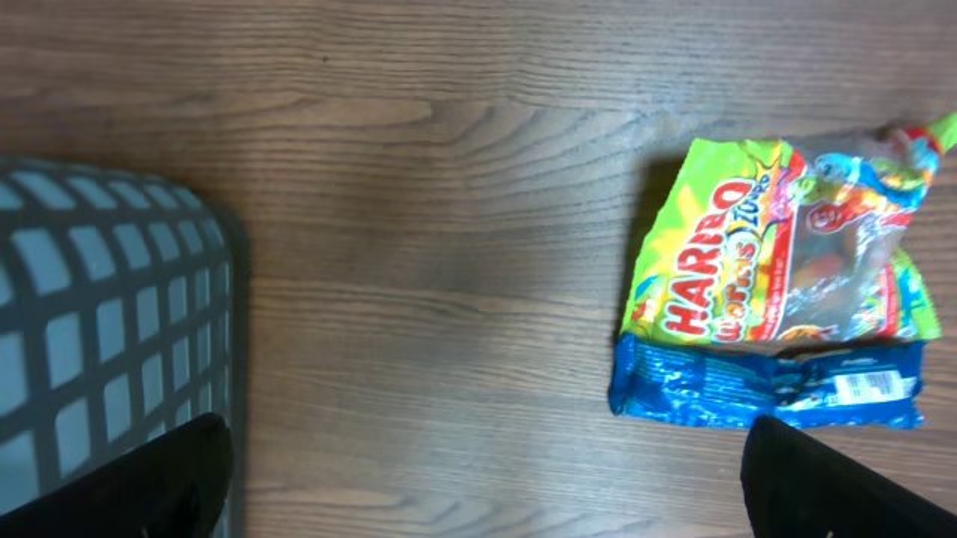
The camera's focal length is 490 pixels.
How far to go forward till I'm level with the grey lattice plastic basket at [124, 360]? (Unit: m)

Around 0.095 metres.

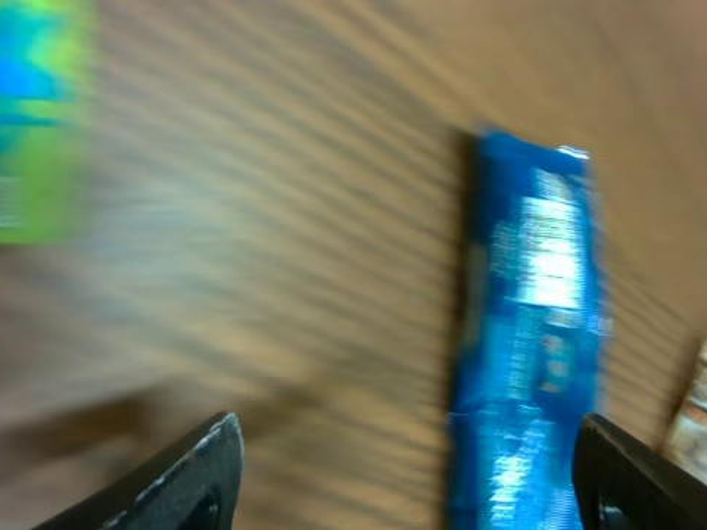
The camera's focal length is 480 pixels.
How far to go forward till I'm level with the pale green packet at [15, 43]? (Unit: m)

Around 0.021 metres.

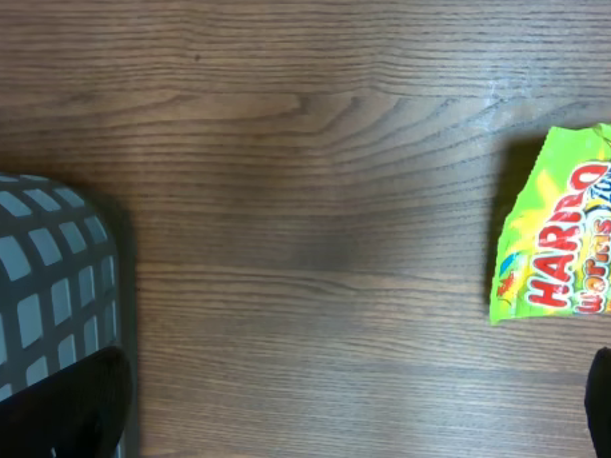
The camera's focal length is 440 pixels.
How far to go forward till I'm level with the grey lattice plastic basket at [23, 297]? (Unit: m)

Around 0.089 metres.

